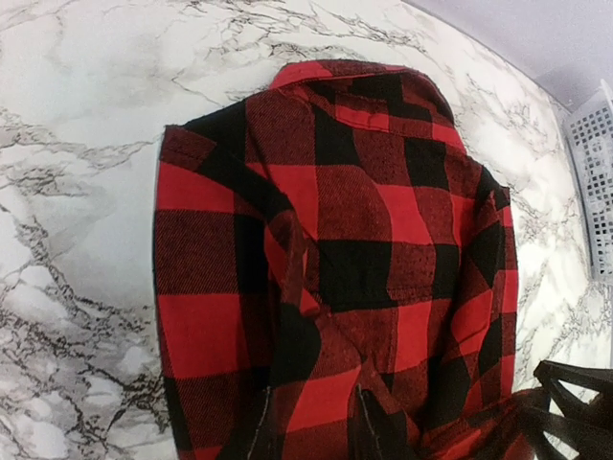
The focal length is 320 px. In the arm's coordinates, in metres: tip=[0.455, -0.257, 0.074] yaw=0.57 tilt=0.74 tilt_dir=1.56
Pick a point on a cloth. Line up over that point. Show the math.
Cloth: pixel (337, 261)
Going straight down, the gripper lands at: (282, 382)
Error right in the image ≈ 0.041 m
Error up in the image ≈ 0.052 m
Image right, in the arm's axes = (cos(yaw), sin(yaw)) = (cos(0.57), sin(0.57)) = (0.842, 0.540)
Image up, in the arm's axes = (-sin(yaw), cos(yaw)) = (-0.540, 0.842)
Move = error right × image right + error up × image up = 0.041 × (0.842, 0.540) + 0.052 × (-0.540, 0.842) = (0.006, 0.066) m
Target = tip + move = (0.455, -0.257) + (0.006, 0.066) = (0.461, -0.191) m
Distance to move = √(0.006² + 0.066²) = 0.066 m
Lined up already (within 0.02 m)? 0.066 ≥ 0.02, so no
